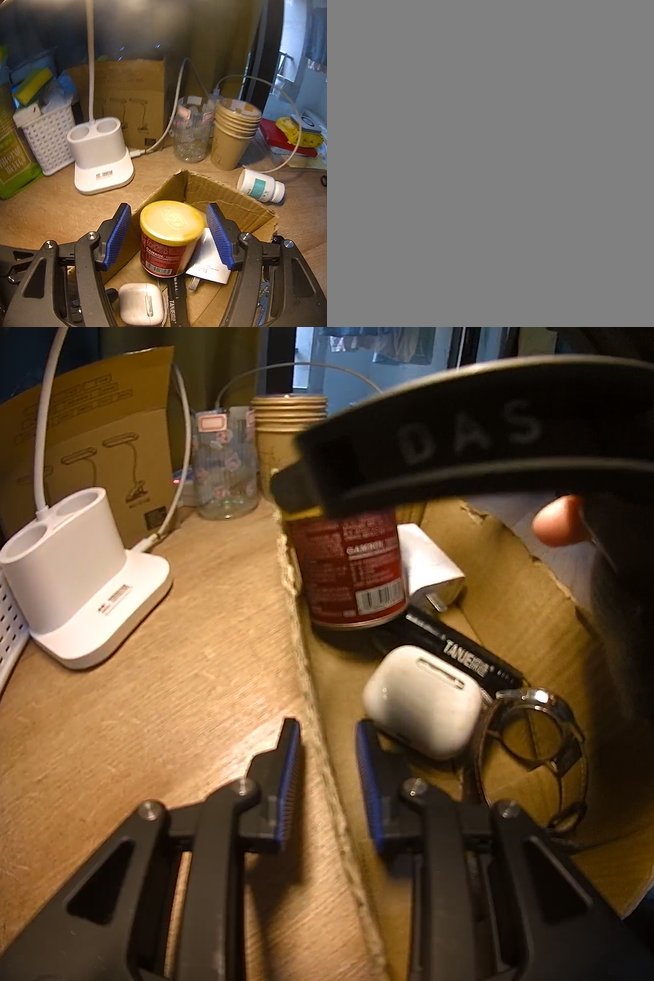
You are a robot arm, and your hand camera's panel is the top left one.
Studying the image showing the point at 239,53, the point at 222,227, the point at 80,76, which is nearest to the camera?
the point at 222,227

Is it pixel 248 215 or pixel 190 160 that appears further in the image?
pixel 190 160

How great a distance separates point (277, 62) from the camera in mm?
295

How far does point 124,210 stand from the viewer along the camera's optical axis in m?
0.106

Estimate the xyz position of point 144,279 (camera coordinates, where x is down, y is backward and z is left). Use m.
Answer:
(0.131, -0.140, 0.022)

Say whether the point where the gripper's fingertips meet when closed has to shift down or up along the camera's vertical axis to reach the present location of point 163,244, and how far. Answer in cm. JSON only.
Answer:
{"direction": "down", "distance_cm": 2.4}

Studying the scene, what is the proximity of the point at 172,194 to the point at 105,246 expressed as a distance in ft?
0.380

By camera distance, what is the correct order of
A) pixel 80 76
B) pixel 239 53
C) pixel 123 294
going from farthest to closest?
pixel 239 53 > pixel 80 76 > pixel 123 294

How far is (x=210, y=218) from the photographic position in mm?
105

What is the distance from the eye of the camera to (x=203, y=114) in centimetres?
20.4

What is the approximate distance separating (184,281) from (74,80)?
31.9 centimetres

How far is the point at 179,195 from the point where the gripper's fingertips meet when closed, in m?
0.066

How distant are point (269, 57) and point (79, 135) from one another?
0.519 metres

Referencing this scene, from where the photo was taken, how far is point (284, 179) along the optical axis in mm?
244

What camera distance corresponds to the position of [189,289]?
12.8cm

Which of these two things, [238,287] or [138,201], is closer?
[238,287]

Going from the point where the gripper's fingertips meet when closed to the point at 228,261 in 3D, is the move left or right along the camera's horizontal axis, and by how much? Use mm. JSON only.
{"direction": "right", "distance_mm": 28}

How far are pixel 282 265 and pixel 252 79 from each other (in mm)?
504

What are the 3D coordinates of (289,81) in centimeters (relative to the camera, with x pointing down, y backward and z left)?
(-106.8, -128.3, -160.6)

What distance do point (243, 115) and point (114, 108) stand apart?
204mm

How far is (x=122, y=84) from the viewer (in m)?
0.206

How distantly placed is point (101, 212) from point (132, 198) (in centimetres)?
5.1

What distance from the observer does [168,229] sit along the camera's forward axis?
11.3 centimetres

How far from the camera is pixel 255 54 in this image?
31.6 centimetres

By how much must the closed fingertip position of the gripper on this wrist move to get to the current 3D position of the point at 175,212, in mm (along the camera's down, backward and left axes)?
(5, -3, -5)

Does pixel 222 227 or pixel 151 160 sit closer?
pixel 222 227

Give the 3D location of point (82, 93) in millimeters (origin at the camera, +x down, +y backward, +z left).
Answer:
(-121, -223, 141)
